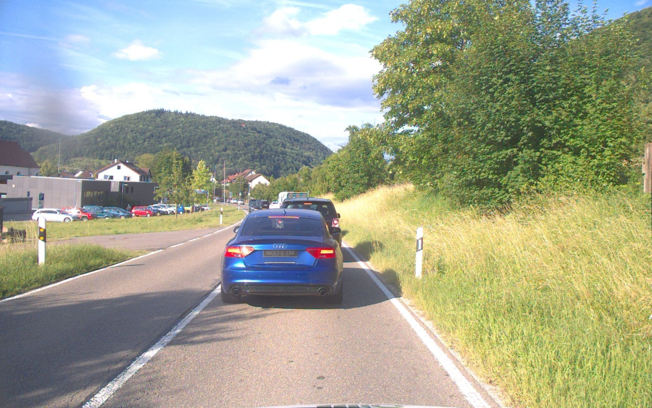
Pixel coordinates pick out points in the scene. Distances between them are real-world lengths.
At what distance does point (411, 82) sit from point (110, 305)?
63.5 ft

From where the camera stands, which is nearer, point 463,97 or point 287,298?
point 287,298

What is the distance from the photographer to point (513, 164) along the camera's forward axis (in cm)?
1854

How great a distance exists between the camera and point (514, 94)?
1765cm

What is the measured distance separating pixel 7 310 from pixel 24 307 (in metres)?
0.25

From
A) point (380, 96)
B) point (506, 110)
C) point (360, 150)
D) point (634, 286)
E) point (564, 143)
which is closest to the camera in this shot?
point (634, 286)

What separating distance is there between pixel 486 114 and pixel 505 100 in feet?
2.76

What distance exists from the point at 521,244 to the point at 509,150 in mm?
8792

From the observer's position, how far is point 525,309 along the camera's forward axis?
7004 millimetres

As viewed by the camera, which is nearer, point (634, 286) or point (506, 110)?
point (634, 286)

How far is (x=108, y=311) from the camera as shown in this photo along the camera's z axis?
739 cm

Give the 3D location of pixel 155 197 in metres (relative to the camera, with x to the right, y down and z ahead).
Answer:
(-18.85, -0.36, 58.66)

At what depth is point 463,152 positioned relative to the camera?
21.8m

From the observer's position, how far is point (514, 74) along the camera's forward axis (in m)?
17.3

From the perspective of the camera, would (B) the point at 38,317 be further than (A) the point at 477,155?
No

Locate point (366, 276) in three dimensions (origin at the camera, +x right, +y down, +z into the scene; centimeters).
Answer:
(74, 152, 1154)

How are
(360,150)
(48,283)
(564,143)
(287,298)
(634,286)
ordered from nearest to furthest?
(634,286) < (287,298) < (48,283) < (564,143) < (360,150)

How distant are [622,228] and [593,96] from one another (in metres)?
10.2

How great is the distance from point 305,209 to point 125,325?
11.8ft

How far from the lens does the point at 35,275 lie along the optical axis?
32.2 feet

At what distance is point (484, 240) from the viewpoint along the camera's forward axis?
487 inches

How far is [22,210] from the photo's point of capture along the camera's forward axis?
77.9 meters

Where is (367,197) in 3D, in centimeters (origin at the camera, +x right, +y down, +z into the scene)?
(334, -29, 4989)
